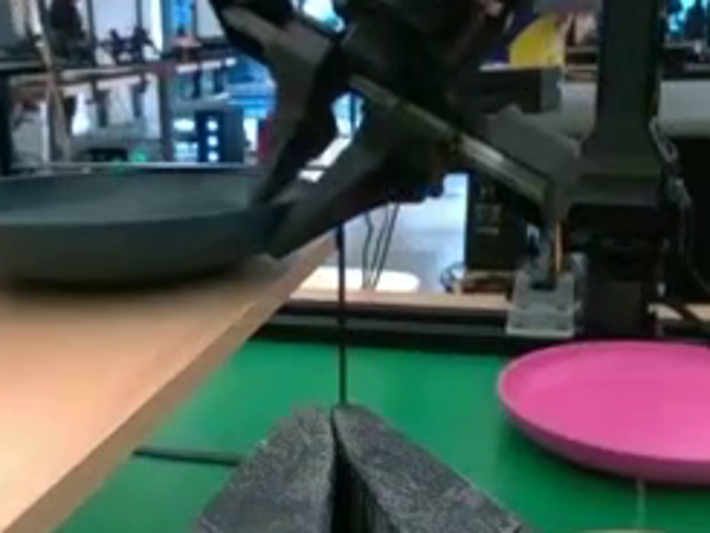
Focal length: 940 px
Operator: Need the farther of the spot at column 195, row 42 and the spot at column 42, row 44 from the camera.
[a] the spot at column 195, row 42 [b] the spot at column 42, row 44
Robot: a
Operator: Please report the distance between the lens and the spot at column 662, row 7.
[a] 44.8 inches [b] 26.6 inches [c] 15.8 inches
Robot: b
Operator: ok so the spot at column 439, row 482 and the spot at column 331, row 291, which one is further away from the camera in this shot
[a] the spot at column 331, row 291 [b] the spot at column 439, row 482
Robot: a
Operator: Measure the straight-line distance from the spot at column 662, row 7 to the spot at column 42, row 44.
[a] 152.3 inches [b] 281.4 inches
Robot: a
Operator: Let me check the distance from the spot at column 331, row 291 to the spot at column 195, row 42.
[a] 175.4 inches [b] 120.9 inches
Robot: a
